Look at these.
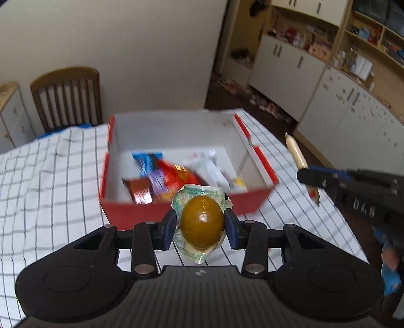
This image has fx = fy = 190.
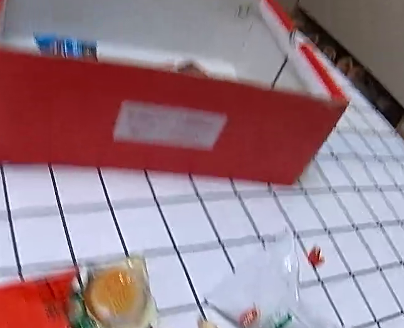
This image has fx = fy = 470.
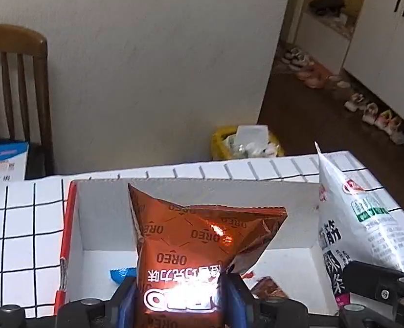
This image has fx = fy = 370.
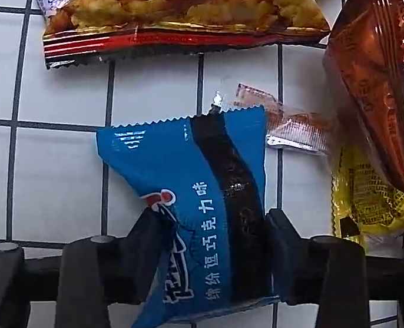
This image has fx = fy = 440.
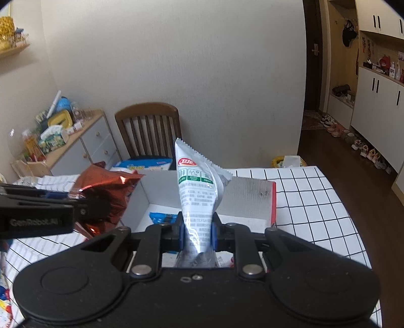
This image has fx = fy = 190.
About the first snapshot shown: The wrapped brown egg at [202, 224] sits 12.1 centimeters from the camera.
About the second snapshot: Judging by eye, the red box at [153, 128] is 34.5 centimeters from the camera.
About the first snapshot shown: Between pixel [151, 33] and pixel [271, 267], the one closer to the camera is pixel [271, 267].
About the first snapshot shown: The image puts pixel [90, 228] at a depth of 28.9 centimeters.
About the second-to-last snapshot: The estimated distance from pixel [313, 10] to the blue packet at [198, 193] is 7.5 centimeters.
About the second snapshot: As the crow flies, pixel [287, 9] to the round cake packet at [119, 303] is 279.4 centimeters.
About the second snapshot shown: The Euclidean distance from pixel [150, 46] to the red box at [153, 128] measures 21.1 centimeters.
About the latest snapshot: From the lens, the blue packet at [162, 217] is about 36.2 centimeters away.
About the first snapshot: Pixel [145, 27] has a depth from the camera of 79.3 centimeters.
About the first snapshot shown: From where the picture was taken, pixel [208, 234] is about 12.0 centimeters away.
